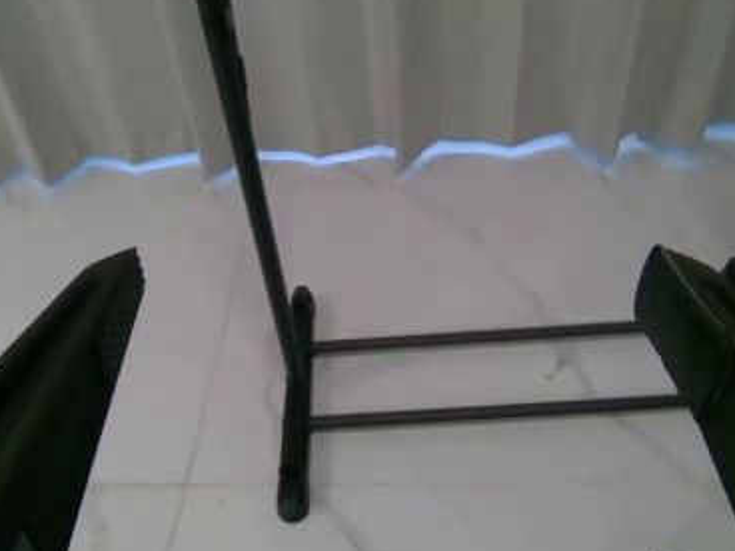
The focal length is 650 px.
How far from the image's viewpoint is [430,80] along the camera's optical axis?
1.317 meters

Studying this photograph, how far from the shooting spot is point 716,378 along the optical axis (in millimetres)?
172

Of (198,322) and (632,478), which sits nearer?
(632,478)

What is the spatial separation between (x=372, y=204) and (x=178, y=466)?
2.142 ft

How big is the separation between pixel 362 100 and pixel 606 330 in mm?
683

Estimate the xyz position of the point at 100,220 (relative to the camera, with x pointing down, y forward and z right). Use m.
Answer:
(-0.115, 1.321, -0.555)

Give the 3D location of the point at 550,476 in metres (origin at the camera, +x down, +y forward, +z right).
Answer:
(0.260, 0.841, 0.236)

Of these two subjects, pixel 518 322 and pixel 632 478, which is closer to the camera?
pixel 632 478

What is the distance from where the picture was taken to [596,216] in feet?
4.086

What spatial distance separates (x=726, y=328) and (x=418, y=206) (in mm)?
1134

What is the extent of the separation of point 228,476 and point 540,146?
0.962 meters

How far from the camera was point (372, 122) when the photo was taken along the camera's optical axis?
1388 millimetres

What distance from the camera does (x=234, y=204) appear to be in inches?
52.25

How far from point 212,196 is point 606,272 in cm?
79.0

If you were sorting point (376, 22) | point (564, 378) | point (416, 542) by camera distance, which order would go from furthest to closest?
point (376, 22)
point (564, 378)
point (416, 542)

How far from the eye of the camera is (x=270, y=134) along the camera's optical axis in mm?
1408

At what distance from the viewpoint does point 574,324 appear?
3.404 feet

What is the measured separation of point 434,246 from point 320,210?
0.826ft

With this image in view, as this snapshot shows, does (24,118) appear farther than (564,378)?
Yes

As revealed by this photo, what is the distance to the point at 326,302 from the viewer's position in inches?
43.66

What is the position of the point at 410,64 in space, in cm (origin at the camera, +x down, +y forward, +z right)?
(-41.1, 127.1, 8.3)

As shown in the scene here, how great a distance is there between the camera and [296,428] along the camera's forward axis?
2.838 feet

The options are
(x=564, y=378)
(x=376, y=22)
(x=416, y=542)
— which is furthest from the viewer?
(x=376, y=22)
